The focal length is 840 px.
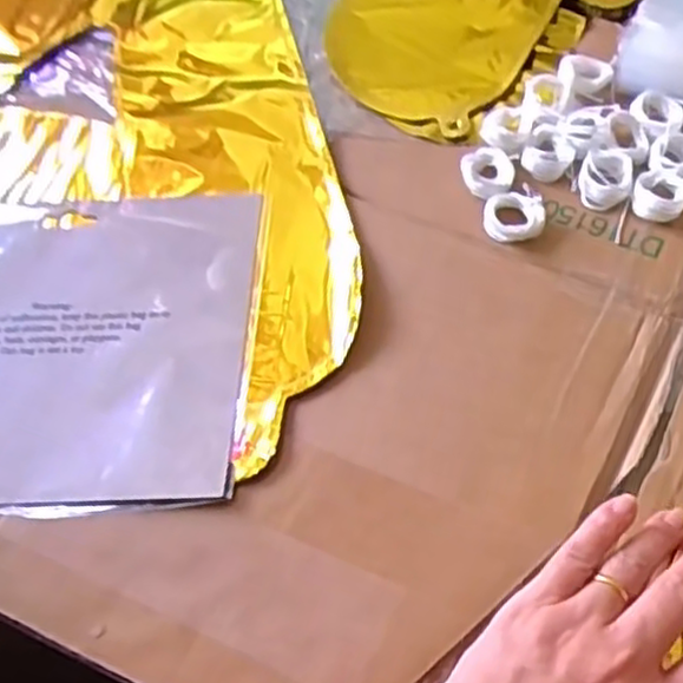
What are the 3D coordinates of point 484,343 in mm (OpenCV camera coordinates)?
(67, 2, 391)

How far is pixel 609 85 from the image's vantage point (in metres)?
0.468

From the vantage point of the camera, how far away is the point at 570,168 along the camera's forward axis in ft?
1.441

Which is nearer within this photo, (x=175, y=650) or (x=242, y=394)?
(x=175, y=650)

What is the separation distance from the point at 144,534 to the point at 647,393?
0.754ft

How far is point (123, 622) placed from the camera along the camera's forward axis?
35.6 cm

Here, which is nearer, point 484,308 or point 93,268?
point 484,308

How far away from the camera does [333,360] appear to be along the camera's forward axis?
1.297ft

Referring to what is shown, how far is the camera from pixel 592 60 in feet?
1.543

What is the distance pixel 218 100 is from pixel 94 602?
0.966 feet

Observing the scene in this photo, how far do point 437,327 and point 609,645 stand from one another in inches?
7.15

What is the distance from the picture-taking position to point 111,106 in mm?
534

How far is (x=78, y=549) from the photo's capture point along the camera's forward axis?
1.219 feet

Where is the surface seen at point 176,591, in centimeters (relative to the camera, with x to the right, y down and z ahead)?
(-6.8, 10.6, 35.7)

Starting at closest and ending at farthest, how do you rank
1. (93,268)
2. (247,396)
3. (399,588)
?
(399,588) < (247,396) < (93,268)

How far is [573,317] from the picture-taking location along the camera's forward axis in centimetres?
39.1

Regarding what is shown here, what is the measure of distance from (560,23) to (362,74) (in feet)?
0.397

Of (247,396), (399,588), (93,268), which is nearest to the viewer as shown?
(399,588)

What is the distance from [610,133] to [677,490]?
19.9 centimetres

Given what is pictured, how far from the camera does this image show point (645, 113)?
44.8 centimetres

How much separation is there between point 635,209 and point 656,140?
0.149 feet

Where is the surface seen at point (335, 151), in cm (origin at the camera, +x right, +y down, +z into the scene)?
(0.0, -9.8, 47.4)
